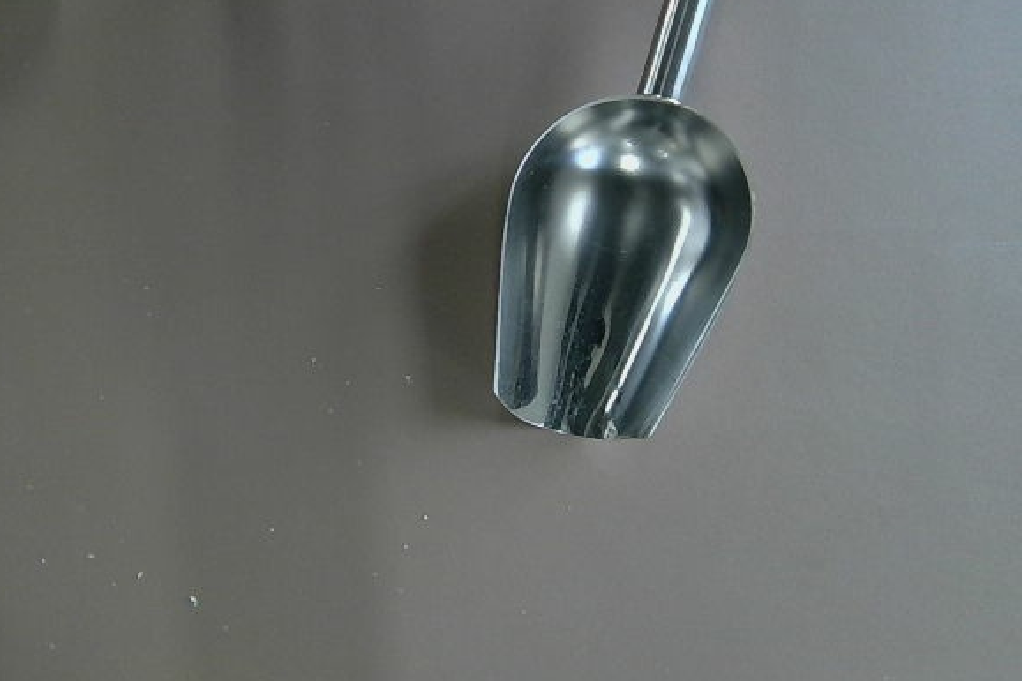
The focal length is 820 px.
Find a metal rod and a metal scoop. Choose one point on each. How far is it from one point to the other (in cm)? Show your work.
Metal rod: at (666, 43), depth ≈ 32.1 cm
Metal scoop: at (627, 223), depth ≈ 34.5 cm
Gap across the image ≈ 6.9 cm
Depth gap = 34.5 - 32.1 = 2.4 cm
Straight-line distance = √(gap across the image² + depth gap²) = √(6.9² + 2.4²) = 7.3 cm
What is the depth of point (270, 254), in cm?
37.0
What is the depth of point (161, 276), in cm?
37.2
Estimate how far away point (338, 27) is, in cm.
36.7
